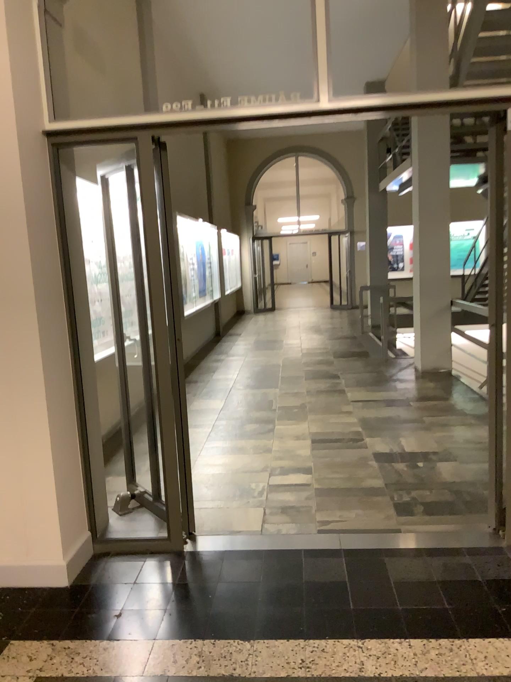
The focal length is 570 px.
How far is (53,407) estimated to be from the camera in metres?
2.65

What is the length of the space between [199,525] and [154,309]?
1.28 meters

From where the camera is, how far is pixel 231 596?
2.51 meters

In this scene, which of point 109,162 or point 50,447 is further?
point 109,162

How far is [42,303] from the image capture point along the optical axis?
262 centimetres

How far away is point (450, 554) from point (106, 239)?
99.5 inches

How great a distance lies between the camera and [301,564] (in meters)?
2.73

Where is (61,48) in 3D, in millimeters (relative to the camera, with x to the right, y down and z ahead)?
(-927, -1369, 2717)

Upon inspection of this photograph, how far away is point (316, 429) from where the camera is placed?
4.84m

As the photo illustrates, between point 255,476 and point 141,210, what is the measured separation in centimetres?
206

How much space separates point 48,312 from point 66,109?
39.0 inches

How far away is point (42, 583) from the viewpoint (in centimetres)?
267

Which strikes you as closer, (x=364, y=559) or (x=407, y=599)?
(x=407, y=599)

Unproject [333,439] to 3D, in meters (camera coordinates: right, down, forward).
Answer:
(0.63, 0.85, 4.54)

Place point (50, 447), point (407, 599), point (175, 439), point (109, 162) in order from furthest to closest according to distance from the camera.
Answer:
point (109, 162), point (175, 439), point (50, 447), point (407, 599)

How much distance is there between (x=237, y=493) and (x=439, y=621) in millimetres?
1624

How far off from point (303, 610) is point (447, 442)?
91.1 inches

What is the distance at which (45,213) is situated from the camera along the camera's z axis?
267 centimetres

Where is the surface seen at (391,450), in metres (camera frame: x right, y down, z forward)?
(1.02, 0.87, 4.22)

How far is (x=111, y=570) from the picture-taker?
2775 mm

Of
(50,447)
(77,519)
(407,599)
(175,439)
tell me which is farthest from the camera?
(175,439)

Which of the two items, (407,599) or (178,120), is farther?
(178,120)

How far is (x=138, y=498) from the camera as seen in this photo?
3518mm
